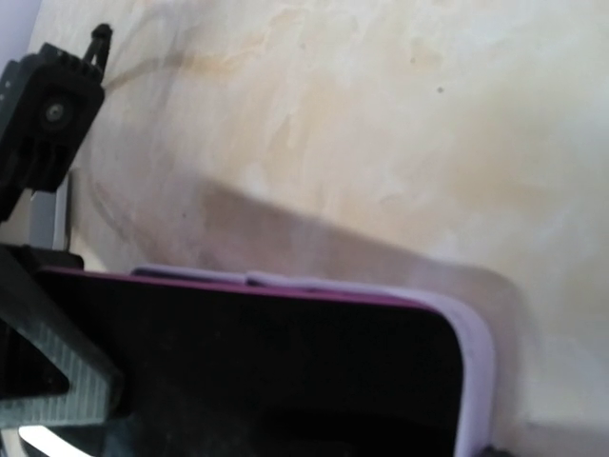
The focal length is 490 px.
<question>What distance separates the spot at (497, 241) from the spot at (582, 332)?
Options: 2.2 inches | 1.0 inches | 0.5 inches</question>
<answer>1.0 inches</answer>
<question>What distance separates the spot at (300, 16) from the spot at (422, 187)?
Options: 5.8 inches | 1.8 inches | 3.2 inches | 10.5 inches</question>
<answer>3.2 inches</answer>
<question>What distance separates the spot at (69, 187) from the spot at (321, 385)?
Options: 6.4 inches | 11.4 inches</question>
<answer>11.4 inches</answer>
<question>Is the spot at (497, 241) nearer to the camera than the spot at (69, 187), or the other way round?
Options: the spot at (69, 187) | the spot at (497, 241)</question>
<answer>the spot at (497, 241)</answer>
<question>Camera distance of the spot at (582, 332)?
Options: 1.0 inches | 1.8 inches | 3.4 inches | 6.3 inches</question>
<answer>3.4 inches</answer>
